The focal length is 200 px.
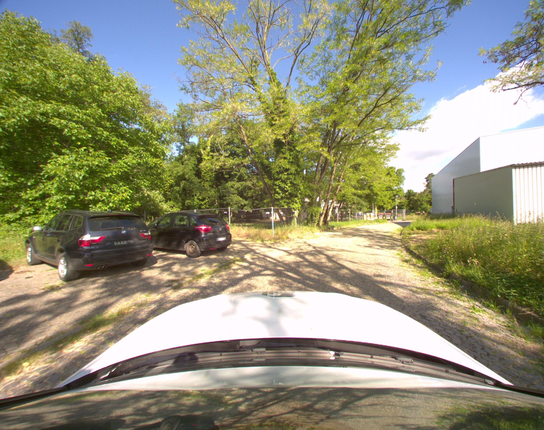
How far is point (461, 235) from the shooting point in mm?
6326

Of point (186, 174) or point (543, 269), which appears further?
point (186, 174)

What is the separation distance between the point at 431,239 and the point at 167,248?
1038 cm

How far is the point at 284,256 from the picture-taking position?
7649 mm

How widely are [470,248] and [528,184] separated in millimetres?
14236

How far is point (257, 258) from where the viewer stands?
7494 millimetres

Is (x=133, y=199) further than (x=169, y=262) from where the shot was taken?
Yes

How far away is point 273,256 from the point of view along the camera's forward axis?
765cm

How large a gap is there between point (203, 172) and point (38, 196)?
22.0 metres

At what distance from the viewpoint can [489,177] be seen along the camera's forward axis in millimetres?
16635

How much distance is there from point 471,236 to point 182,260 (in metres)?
9.33

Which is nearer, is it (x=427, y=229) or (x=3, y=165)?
(x=3, y=165)

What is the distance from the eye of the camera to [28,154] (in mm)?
9997

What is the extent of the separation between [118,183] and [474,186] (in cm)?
2941

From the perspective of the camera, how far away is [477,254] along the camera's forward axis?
193 inches

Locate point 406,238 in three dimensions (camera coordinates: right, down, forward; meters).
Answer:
(7.98, 1.48, 12.39)

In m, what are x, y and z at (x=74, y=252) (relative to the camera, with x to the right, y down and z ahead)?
(-4.55, 0.86, 4.60)

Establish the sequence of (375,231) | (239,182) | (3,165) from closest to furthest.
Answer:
1. (3,165)
2. (375,231)
3. (239,182)

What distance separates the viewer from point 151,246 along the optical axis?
5762 millimetres

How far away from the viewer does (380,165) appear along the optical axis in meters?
24.3

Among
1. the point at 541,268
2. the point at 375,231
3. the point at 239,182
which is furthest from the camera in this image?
the point at 239,182

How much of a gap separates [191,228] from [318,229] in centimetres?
1224

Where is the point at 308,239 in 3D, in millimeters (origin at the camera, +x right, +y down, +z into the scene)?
(1974, 1568, 12407)
